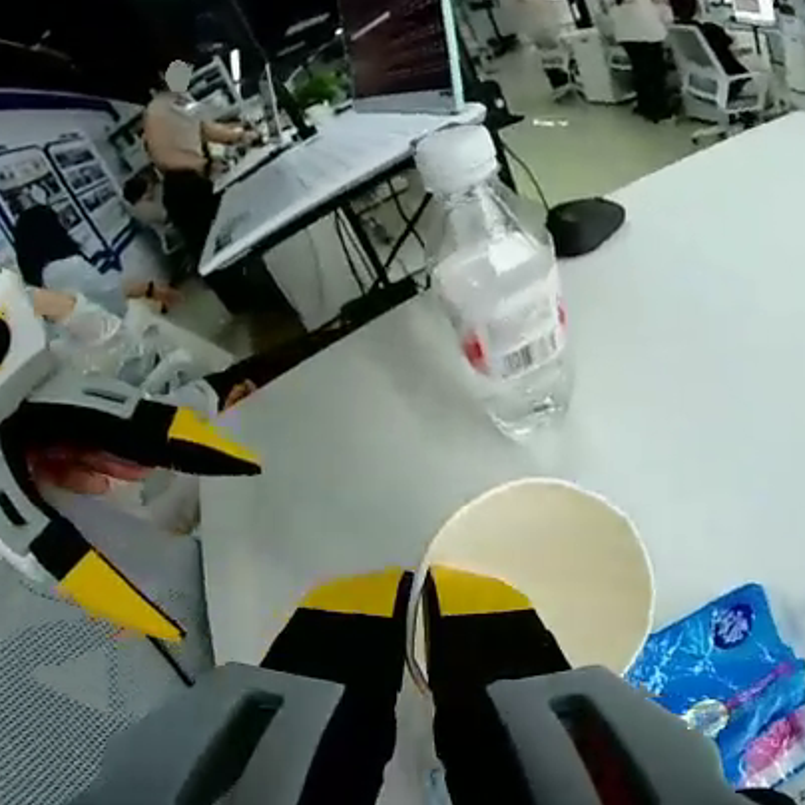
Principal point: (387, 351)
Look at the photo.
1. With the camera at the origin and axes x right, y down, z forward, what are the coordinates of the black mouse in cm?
(15.9, -12.9, 34.5)
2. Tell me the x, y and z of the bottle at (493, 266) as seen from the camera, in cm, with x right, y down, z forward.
(3.5, -4.1, 16.4)
